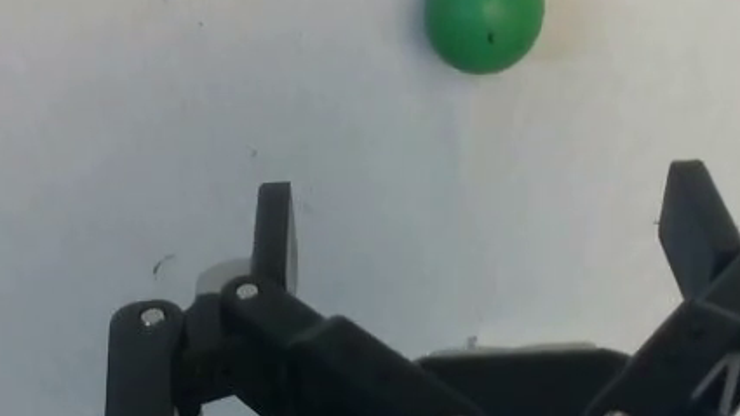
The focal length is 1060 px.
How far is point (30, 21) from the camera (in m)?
0.43
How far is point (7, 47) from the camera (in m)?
0.43
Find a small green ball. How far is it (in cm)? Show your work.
Position in the image: (483, 4)
Opposite edges: (425, 9), (544, 9)
Apparent span = 544 - 425 = 119 px
Physical span: about 4.1 cm
Depth = focal length * physical span / apparent span = 1060 * 4.1 / 119 = 36.5 cm
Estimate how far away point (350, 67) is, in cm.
42.5
